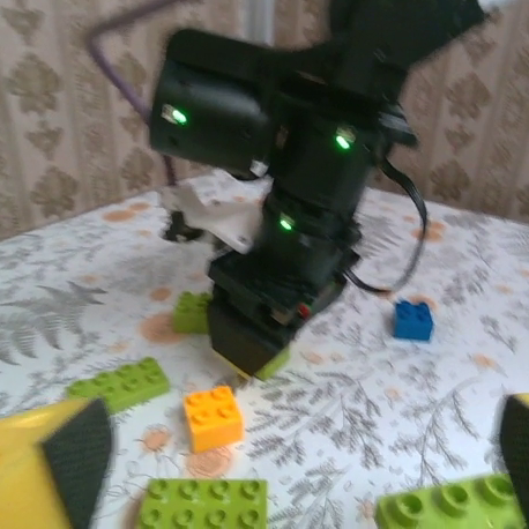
Pushing a blind up over this picture from the bottom, which disappears first: the blue brick at (412, 318) or the square lime brick at (482, 503)?
the square lime brick
If every pixel's x is replaced by image width minus x, does the square lime brick at (482, 503) then sit to the left or right of the orange brick at (213, 412)?
left
In a swap of the green toy brick at (177, 503) and the blue brick at (412, 318), is the blue brick at (412, 318)'s trip across the image toward the right or left?
left
If the green toy brick at (177, 503) were nudged slightly to the left in the image, would the gap between it and the blue brick at (412, 318) in the photo shrink?
no
After rotating the image 360 degrees, is the orange brick at (213, 412) on the right or left of the square lime brick at (482, 503)?
left
